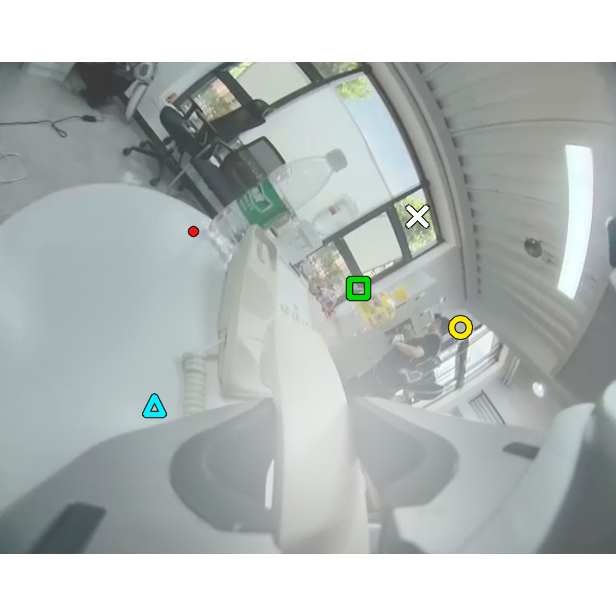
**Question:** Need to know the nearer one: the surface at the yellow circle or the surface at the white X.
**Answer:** surface at the white X

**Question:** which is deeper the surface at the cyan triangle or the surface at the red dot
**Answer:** surface at the red dot

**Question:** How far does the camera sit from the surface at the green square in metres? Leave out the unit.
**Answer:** 2.73

